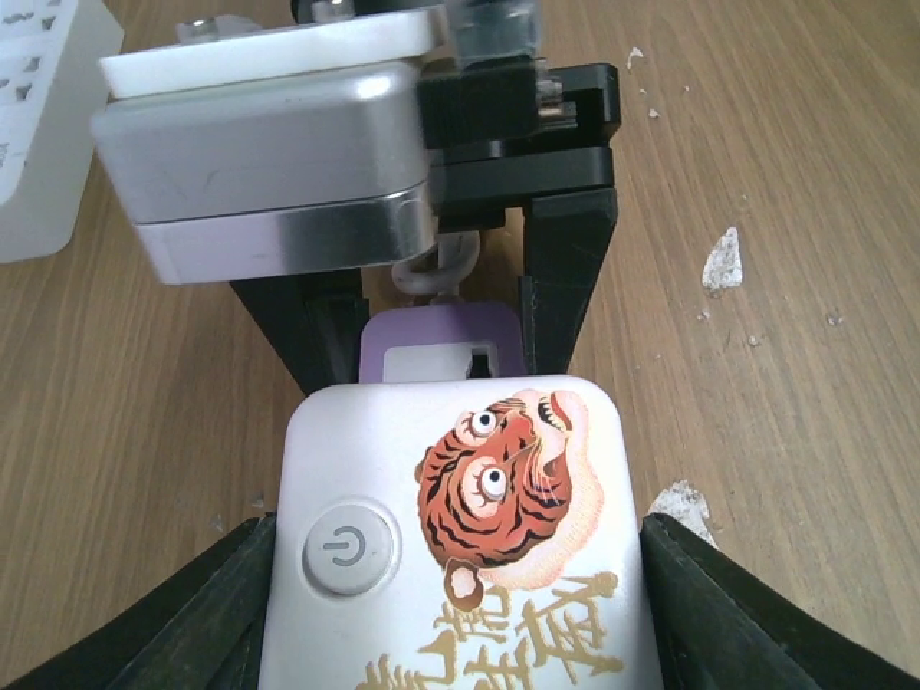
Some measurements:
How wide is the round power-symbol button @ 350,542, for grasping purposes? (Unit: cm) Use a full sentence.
The physical width of the round power-symbol button @ 350,542 comes out to 1.3 centimetres.
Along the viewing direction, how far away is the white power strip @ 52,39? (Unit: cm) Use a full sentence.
In this image, the depth of the white power strip @ 52,39 is roughly 26.8 centimetres.
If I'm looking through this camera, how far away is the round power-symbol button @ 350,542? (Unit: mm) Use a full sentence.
The round power-symbol button @ 350,542 has a depth from the camera of 83 millimetres.
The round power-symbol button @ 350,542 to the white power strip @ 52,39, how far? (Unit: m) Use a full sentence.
The direct distance between the round power-symbol button @ 350,542 and the white power strip @ 52,39 works out to 0.313 metres.
